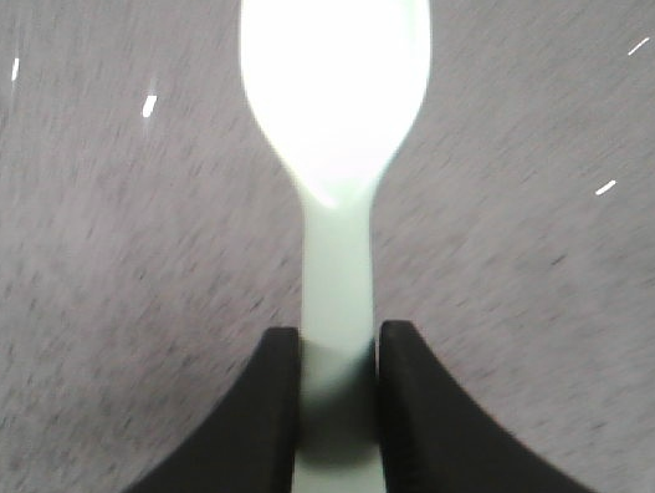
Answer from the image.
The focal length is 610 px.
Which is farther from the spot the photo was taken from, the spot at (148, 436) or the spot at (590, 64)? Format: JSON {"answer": "spot at (590, 64)"}
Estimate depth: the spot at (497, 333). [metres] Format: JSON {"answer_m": 0.340}
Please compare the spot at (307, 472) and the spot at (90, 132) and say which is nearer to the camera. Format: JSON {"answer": "spot at (307, 472)"}
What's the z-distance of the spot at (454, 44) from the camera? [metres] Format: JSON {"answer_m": 0.398}
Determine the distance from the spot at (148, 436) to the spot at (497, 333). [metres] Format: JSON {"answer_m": 0.187}
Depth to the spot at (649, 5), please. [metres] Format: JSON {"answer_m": 0.444}
